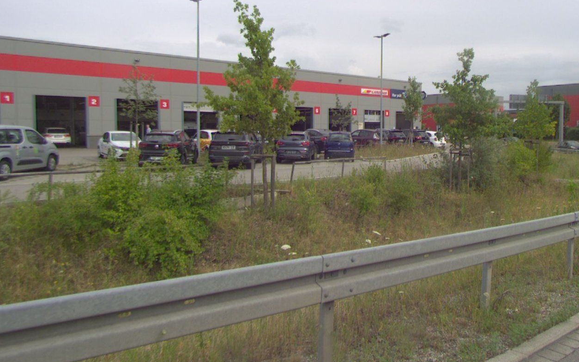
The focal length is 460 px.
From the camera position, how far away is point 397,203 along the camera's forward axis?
53.0 feet

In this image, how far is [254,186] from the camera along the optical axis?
14.1 metres

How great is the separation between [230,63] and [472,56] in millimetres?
10399

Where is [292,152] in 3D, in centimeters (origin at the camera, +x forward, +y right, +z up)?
(2292, 21, 136)

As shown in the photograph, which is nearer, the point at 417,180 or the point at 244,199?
the point at 244,199

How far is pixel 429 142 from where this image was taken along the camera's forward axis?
32.4 meters

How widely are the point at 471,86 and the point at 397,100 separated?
3406 centimetres

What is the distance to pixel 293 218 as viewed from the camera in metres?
14.0

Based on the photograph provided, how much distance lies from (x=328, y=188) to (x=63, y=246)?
818 centimetres

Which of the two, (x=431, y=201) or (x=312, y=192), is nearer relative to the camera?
(x=312, y=192)

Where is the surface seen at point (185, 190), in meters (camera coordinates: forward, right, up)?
(12.03, -2.59, -0.22)

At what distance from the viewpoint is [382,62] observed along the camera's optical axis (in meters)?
30.7

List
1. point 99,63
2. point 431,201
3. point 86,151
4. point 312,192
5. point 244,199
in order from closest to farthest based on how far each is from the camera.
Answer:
1. point 244,199
2. point 312,192
3. point 431,201
4. point 86,151
5. point 99,63

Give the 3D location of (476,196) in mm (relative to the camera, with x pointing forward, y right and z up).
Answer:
(17879, 7582, -614)

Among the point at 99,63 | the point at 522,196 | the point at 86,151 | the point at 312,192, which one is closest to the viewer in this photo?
the point at 312,192

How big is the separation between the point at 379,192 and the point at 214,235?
612 centimetres

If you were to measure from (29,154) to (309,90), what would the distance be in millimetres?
29961

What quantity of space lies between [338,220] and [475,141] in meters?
9.30

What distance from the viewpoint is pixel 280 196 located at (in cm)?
1501

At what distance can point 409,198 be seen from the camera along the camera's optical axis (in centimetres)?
1574

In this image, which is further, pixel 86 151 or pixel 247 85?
pixel 86 151

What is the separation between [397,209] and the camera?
16.2 metres

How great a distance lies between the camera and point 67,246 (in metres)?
11.0
